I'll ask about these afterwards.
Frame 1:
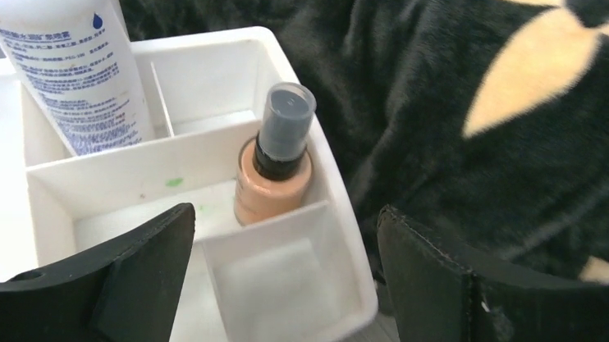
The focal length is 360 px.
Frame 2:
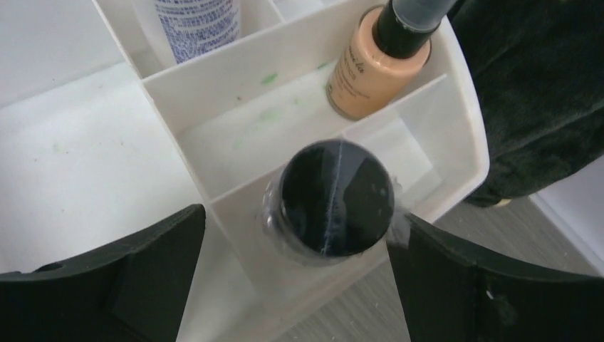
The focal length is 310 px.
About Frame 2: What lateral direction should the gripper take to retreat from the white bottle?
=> Right.
